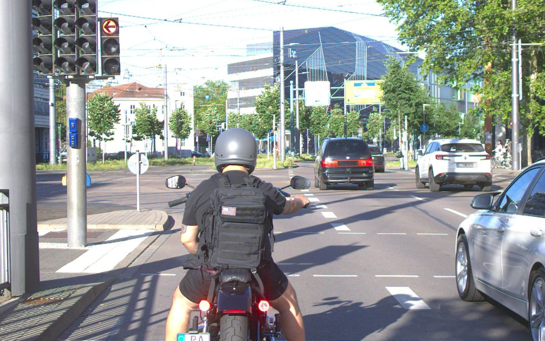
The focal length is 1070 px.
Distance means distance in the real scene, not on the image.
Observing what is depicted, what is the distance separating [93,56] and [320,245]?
4.38 metres

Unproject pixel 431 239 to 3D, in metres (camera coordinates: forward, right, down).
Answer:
(17.31, 2.57, 1.11)

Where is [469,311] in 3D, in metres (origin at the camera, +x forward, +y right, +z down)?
(9.85, 1.81, 1.29)

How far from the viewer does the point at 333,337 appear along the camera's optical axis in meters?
8.40

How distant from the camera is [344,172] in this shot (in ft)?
109

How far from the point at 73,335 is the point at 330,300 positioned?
2.86 meters

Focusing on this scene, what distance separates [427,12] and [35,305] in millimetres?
59602

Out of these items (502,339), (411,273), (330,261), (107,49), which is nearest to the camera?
(502,339)

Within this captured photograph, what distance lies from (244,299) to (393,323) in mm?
3677

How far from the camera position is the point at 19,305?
9124 mm

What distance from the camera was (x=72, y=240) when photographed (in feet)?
53.2

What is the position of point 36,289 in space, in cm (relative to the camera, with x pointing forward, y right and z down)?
(984, -217, 109)

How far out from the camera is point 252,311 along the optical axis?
573cm

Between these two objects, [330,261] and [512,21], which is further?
[512,21]

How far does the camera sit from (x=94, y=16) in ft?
48.1

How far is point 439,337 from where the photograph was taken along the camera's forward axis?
27.8ft

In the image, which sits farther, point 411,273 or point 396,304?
point 411,273

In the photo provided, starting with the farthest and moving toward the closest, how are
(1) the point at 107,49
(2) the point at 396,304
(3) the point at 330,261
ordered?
1. (1) the point at 107,49
2. (3) the point at 330,261
3. (2) the point at 396,304

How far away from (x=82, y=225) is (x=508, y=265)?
10.8 meters

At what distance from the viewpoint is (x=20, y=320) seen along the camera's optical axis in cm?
846

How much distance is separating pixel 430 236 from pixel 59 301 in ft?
31.7

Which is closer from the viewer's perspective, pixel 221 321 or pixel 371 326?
pixel 221 321

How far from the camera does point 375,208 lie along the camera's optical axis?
24.4 meters
